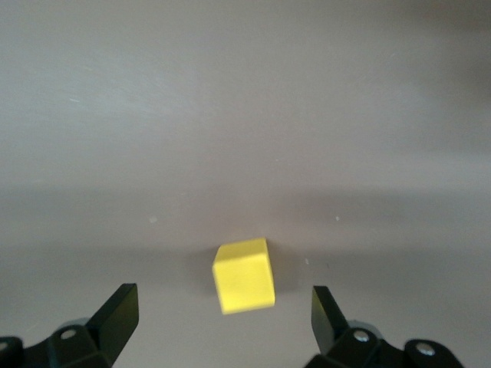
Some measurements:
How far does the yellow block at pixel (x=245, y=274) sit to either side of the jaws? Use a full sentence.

The lateral move that lines the hand up with the yellow block at pixel (x=245, y=274) is 1.0 cm right.

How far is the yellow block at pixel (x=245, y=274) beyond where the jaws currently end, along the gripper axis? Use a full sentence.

Projected onto the approach axis, the distance from the fingertips to the yellow block at pixel (x=245, y=274) comes to 10.0 cm.

